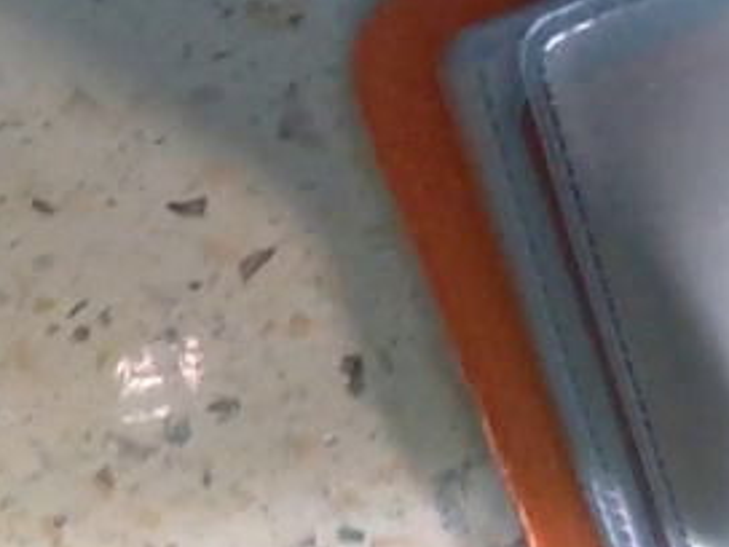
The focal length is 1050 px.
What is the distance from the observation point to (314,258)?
0.090m

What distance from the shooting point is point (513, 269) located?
0.303 ft

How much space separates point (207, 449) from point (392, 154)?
1.30 inches

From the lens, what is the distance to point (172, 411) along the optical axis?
0.095 metres

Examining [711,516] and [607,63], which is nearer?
[607,63]

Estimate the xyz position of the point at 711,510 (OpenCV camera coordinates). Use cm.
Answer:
(3.3, 2.2, 10.2)

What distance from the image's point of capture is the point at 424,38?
0.271 feet

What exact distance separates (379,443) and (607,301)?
0.082 ft

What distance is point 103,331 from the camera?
0.298ft

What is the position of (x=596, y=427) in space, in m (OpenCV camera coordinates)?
(0.021, 0.014, 0.099)

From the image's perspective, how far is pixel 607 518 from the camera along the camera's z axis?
0.104 metres

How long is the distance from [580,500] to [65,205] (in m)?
0.056

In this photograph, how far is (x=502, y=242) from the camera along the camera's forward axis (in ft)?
0.299

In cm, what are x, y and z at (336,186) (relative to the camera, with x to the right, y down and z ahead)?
(-0.2, -0.7, 8.8)

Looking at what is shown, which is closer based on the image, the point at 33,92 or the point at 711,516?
the point at 33,92

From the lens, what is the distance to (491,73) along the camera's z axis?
0.084 metres

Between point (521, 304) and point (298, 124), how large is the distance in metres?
0.026

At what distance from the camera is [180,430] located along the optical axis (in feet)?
0.315

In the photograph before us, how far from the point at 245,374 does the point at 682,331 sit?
1.51 inches
